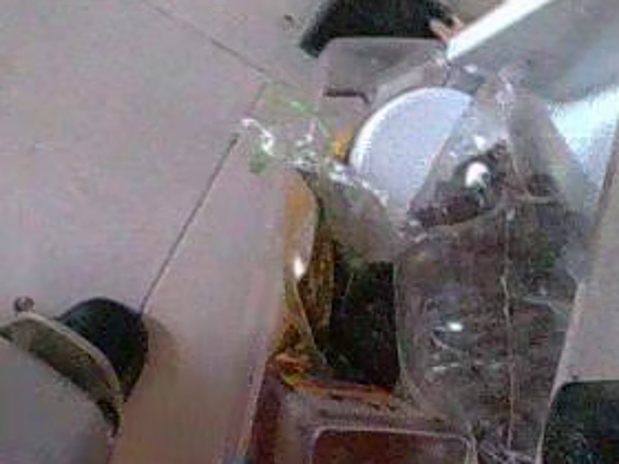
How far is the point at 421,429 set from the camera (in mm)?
328

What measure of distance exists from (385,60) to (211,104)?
0.118m

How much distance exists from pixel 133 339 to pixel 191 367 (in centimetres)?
5.3

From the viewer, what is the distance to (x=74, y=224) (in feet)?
1.985

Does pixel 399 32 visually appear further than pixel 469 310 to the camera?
Yes

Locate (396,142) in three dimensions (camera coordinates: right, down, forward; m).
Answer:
(0.036, -0.037, 0.393)

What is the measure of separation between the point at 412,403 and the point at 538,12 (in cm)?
14.7

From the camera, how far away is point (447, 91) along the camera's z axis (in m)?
0.392

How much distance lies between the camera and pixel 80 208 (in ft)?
1.986

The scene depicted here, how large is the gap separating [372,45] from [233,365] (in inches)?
9.43

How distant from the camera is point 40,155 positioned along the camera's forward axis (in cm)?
59.8

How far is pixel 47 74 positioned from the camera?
1.950 feet

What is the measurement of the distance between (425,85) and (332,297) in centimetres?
10.0

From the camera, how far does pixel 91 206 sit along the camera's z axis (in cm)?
60.7

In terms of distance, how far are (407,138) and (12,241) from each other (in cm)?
32.1

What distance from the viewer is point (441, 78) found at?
1.318 feet

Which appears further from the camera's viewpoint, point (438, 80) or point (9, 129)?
point (9, 129)

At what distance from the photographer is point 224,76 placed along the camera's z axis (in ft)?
1.998

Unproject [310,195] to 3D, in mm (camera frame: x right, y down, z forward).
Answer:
(0, -15, 396)

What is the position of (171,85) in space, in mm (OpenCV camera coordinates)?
(-94, -98, 606)

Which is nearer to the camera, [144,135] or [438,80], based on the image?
[438,80]
